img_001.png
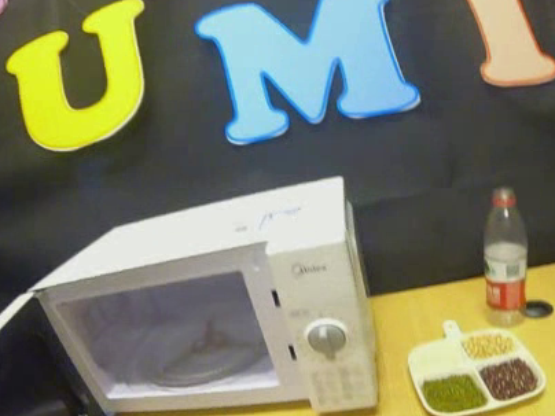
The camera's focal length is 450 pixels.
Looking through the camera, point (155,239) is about 58.1 cm away.
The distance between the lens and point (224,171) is 78.3 cm.
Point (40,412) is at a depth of 38.8 cm.
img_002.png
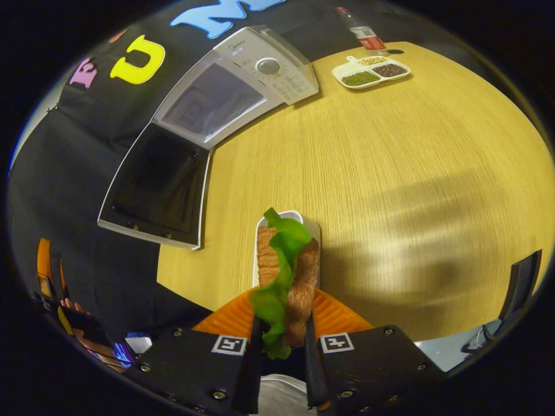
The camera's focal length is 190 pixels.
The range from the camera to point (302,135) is 30.5 cm.
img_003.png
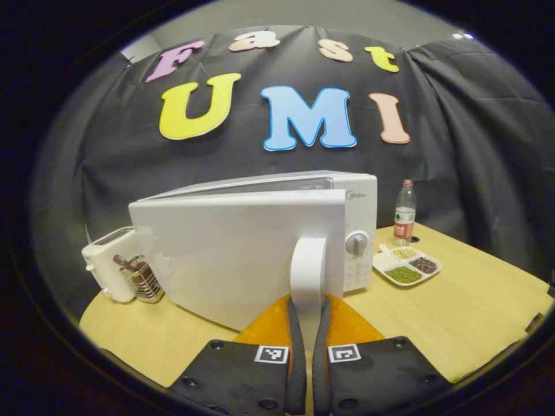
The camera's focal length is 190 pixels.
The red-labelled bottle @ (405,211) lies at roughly 45.0 cm from the camera.
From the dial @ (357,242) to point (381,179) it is 53.5 cm.
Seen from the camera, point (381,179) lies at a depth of 66.9 cm.
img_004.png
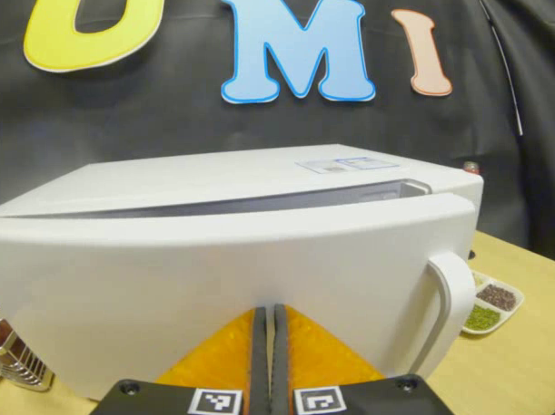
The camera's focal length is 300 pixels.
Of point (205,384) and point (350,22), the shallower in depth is point (205,384).
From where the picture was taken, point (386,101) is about 62.3 cm away.
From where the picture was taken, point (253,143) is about 54.4 cm away.
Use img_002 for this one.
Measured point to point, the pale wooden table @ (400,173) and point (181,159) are 47.9 cm apart.
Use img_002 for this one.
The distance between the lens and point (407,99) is 18.8 cm.
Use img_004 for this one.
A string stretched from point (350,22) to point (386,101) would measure 23.8 cm.
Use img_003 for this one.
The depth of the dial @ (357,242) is 27.5 cm.
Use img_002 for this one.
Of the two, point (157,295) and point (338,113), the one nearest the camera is point (338,113).
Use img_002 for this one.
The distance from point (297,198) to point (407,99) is 26.4 cm.
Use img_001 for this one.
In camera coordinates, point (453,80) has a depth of 70.5 cm.
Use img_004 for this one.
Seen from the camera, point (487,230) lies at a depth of 81.6 cm.
